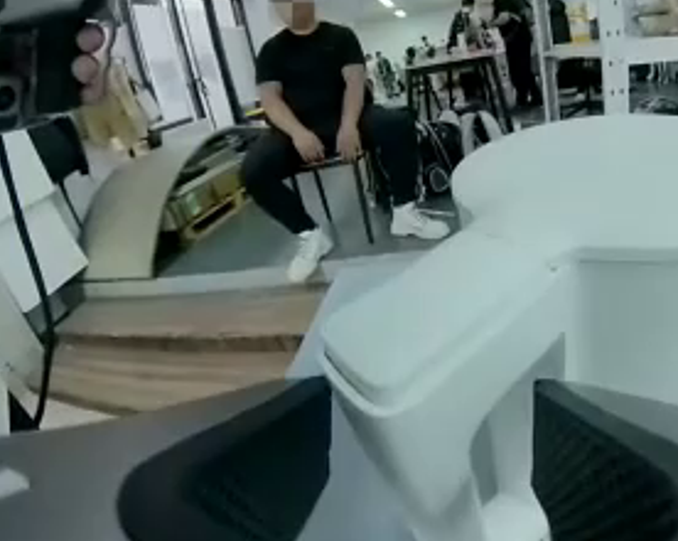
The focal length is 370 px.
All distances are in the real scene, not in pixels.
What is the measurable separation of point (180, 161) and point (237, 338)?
53.23 inches

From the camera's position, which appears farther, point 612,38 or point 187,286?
point 187,286

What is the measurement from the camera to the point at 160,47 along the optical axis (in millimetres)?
4053

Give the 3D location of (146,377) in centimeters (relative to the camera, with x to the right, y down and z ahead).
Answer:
(-88.3, 49.6, 169.9)

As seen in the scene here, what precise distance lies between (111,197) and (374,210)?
6.078 feet

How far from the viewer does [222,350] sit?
1.691 meters

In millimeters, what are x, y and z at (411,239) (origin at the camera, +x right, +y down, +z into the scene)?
(326, -137, 1681)

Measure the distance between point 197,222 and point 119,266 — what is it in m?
0.571

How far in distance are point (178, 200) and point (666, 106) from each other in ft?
9.127

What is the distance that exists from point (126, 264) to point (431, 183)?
186.3cm

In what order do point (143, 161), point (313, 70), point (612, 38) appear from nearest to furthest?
1. point (612, 38)
2. point (313, 70)
3. point (143, 161)

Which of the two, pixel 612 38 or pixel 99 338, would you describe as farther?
pixel 99 338

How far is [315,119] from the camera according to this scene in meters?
1.644

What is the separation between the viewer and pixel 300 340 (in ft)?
5.007

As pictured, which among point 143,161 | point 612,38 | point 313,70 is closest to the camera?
point 612,38

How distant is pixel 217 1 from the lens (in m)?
4.994

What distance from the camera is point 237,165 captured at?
116.64 inches

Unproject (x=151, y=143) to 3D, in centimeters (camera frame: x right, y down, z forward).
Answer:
(-176.1, -108.3, 325.9)

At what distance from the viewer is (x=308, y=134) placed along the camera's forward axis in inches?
60.16

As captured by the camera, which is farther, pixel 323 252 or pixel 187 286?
pixel 187 286

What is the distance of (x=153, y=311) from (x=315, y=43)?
159.6 cm

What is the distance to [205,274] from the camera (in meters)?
2.035

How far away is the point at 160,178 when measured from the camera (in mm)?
2339
